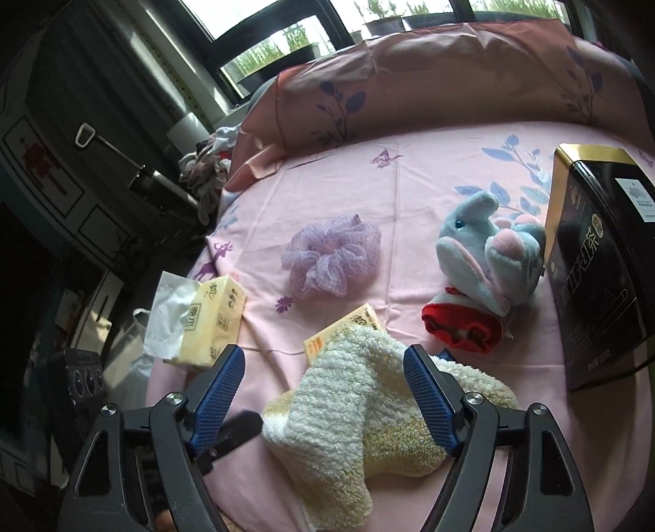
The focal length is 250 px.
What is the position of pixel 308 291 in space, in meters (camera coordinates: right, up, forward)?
(-0.017, -0.012, 0.264)

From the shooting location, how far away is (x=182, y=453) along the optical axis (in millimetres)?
47

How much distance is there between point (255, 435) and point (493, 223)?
0.235 metres

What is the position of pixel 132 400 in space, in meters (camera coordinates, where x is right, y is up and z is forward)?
(-1.075, -0.670, 0.983)

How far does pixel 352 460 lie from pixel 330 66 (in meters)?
0.655

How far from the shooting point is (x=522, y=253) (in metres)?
0.125

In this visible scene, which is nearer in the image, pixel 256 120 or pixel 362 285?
pixel 362 285

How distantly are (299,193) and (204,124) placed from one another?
107.2cm

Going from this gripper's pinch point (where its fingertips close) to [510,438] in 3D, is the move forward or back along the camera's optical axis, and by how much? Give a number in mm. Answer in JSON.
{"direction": "back", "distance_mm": 77}

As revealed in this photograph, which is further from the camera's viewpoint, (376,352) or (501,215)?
(501,215)

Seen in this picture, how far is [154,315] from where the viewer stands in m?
0.273

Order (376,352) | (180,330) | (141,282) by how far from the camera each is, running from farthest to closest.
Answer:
(141,282) → (180,330) → (376,352)

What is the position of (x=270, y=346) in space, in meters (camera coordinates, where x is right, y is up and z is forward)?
(-0.058, -0.071, 0.259)

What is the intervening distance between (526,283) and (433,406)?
0.414 feet

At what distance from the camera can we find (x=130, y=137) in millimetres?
988

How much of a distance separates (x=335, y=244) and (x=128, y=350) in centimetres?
172.7

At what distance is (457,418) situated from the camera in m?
0.064

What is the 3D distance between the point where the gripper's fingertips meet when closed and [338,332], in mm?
33

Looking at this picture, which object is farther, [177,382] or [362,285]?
[177,382]

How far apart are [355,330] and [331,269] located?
4.14 inches

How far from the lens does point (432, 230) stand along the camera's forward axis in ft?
0.861

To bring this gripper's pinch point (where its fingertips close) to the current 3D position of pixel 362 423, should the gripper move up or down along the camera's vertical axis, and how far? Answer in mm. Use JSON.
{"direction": "down", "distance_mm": 50}

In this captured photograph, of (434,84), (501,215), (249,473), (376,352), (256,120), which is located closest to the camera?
(376,352)

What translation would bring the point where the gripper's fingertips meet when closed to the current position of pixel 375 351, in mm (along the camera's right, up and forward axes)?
(29, -7, 17)

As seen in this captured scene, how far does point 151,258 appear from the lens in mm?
1828

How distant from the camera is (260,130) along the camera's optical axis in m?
0.534

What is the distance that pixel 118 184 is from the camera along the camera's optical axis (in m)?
1.347
